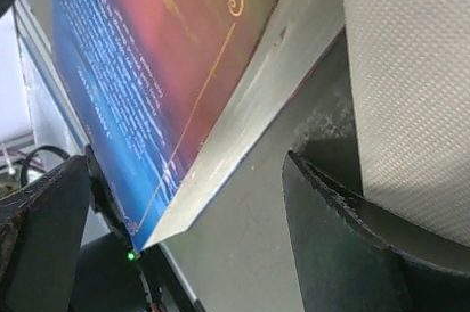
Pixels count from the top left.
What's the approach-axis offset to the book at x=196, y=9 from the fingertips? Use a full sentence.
Ignoring sideways offset, the book at x=196, y=9 is ahead of the fingertips along the tool axis by 1.3 cm.
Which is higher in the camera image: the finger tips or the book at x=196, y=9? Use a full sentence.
In the camera image, the book at x=196, y=9 appears higher than the finger tips.
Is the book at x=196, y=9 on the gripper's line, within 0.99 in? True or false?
False.
